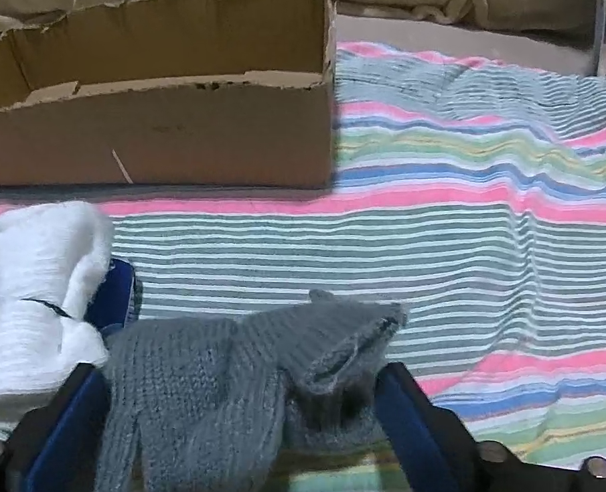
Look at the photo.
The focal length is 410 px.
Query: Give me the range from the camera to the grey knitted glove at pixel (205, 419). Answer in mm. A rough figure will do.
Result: 99 mm
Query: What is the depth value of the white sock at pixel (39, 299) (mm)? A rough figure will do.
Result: 121 mm
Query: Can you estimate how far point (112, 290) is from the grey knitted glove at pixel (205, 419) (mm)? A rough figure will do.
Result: 90 mm
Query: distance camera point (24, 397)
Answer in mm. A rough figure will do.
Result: 101 mm
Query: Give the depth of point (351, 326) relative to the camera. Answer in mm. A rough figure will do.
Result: 96 mm
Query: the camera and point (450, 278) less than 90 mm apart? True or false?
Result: false
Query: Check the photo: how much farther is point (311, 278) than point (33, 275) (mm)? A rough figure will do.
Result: 64 mm
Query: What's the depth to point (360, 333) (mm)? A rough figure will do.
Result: 93 mm
